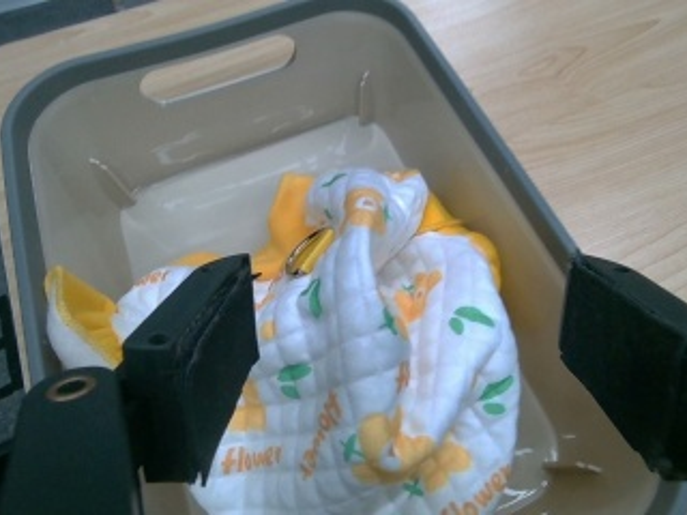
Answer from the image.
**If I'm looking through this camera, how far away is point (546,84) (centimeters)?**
32.4 centimeters

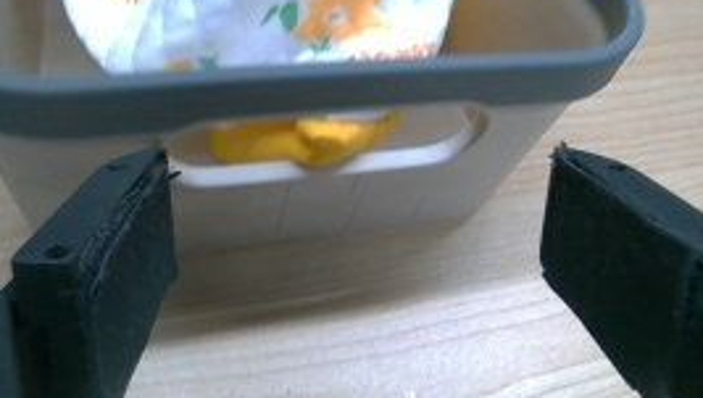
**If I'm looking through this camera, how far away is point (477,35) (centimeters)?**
23.5 centimeters

